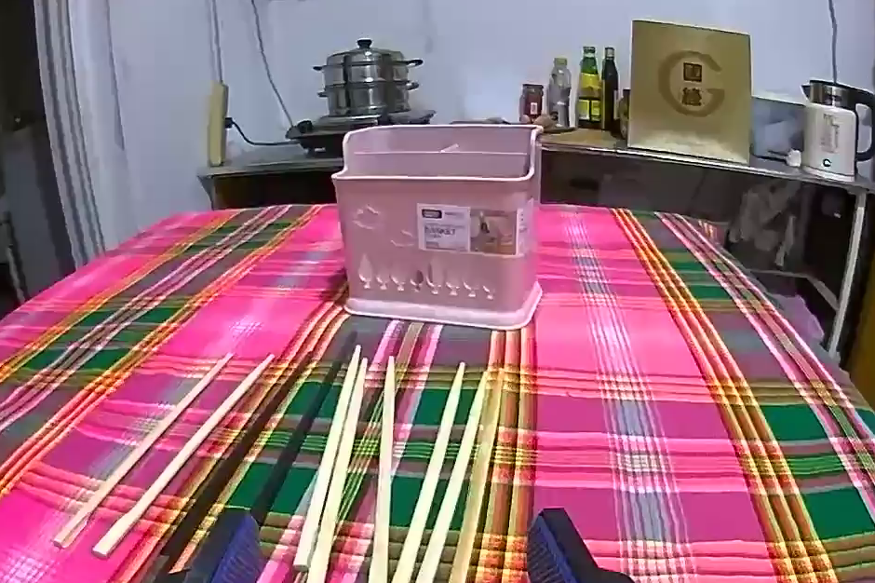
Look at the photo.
Prompt: If the kettle were slid sideways to the farther side edge of the photo, which edge would it reach, left or right?
Response: left

Prompt: In a vertically flipped version of this photo, is the kettle on the left or right?
Response: right

Prompt: If you were moving the gold box at (x=690, y=74) instead, would you move it right or left, as the camera sees it, to put it dead centre?
Response: left

